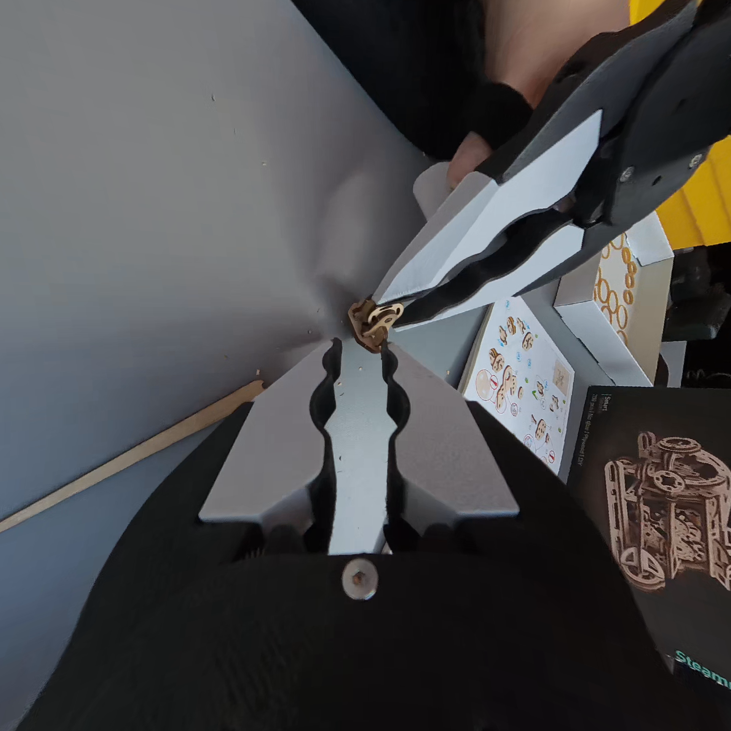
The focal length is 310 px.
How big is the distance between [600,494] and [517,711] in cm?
31.4

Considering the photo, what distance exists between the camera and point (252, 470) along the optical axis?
73 mm

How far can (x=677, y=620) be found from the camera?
21.0cm

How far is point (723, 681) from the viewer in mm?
188

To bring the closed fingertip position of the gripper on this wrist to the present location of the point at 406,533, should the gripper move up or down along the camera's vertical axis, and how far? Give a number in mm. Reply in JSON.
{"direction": "down", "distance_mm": 111}

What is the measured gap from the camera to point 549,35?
124mm

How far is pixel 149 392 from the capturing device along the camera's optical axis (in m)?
0.122

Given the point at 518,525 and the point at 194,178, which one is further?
the point at 194,178

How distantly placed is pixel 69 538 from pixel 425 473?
129mm

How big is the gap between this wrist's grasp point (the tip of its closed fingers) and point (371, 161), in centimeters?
11.1

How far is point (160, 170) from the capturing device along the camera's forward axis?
4.91 inches

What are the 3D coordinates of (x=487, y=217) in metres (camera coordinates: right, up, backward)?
(0.047, 0.057, -0.119)

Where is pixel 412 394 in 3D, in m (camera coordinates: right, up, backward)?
(0.015, -0.009, -0.097)

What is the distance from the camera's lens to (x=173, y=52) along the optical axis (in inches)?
5.04

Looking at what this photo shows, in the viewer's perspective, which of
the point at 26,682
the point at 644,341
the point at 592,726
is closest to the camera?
the point at 592,726

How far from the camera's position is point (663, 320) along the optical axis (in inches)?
14.37

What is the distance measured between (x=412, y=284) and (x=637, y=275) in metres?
0.444

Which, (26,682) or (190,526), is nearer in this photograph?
(190,526)

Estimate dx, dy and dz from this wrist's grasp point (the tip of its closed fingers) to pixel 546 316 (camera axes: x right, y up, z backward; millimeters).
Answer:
(170, 33, -132)

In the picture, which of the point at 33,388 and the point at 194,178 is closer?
the point at 33,388

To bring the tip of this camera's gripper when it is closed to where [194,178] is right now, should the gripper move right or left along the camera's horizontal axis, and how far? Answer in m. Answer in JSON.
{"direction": "left", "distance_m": 0.072}

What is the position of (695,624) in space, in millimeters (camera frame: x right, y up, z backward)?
(219, -171, -203)

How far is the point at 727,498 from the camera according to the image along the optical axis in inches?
8.59

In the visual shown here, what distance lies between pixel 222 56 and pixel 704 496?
0.404m

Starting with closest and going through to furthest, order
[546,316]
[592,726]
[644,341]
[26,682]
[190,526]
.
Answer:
[592,726]
[190,526]
[26,682]
[546,316]
[644,341]

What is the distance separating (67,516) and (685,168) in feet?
0.943
